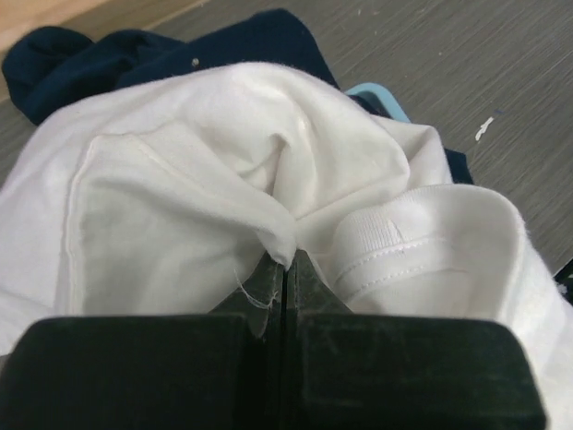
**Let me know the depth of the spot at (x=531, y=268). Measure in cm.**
11.7 centimeters.

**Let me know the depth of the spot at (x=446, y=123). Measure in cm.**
36.6 centimeters.

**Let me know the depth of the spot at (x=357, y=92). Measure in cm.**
35.9 centimeters.

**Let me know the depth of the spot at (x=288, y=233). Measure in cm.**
12.3 centimeters.

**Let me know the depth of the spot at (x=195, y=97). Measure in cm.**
14.0 centimeters.

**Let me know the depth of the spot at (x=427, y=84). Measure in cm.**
37.2 centimeters.

